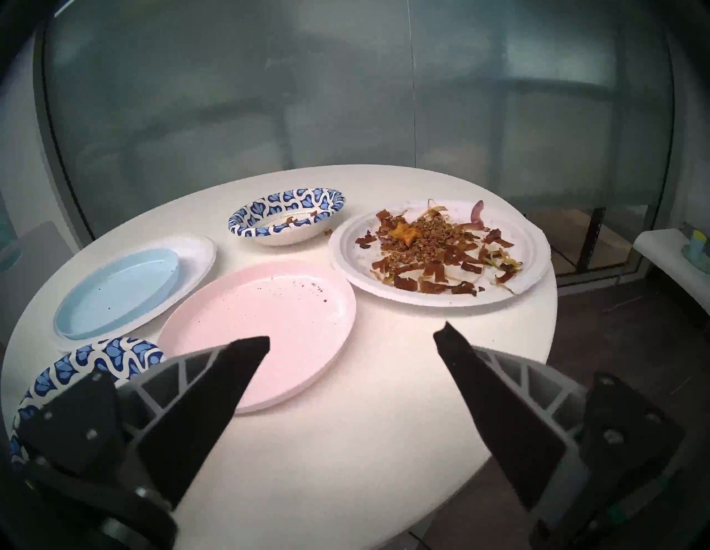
### Which lies at a shorter distance from the camera: the spot at pixel (291, 77) or the spot at pixel (378, 369)? Answer in a sentence.
Looking at the spot at pixel (291, 77) and the spot at pixel (378, 369), the camera sits closer to the spot at pixel (378, 369).

### From where this photo was taken, how far away is the spot at pixel (360, 133)? I need it in cm. Roughly is fine. Answer in a sentence.
Looking through the camera, the spot at pixel (360, 133) is about 86 cm away.

### Quick sanity check: the spot at pixel (483, 267) more than 44 cm out from the camera?
No.

### Given the spot at pixel (94, 194) and the spot at pixel (513, 83), return the one closer to the camera. Answer in a sentence.
Of the spot at pixel (94, 194) and the spot at pixel (513, 83), the shallower in depth is the spot at pixel (513, 83).

### Distance of the spot at pixel (360, 133) relative to the spot at pixel (513, 83)? I need it in cm. Roughly is fine. Answer in a sentence.
As the crow flies, the spot at pixel (513, 83) to the spot at pixel (360, 133) is 54 cm.

### How far into the scene is the spot at pixel (296, 468), counting from the camera? I need it in cm. Roughly is fine. Answer in a sentence.
The z-distance from the camera to the spot at pixel (296, 468) is 15 cm.

